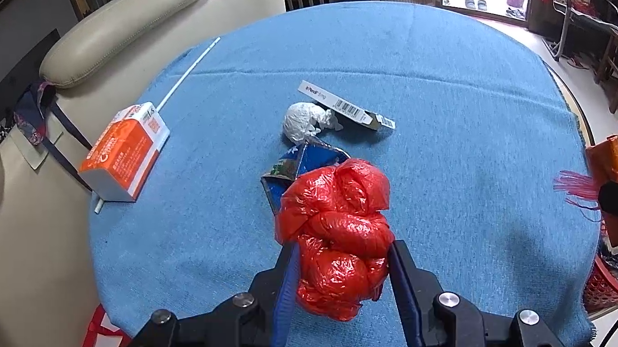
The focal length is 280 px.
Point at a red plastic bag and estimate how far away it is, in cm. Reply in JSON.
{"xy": [330, 208], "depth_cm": 12.3}
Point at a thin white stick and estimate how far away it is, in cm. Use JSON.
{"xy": [217, 39], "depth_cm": 64.0}
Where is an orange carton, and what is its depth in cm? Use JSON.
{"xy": [117, 167], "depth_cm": 26.1}
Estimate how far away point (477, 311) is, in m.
0.069
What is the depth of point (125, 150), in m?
0.276
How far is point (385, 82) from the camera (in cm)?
37.8
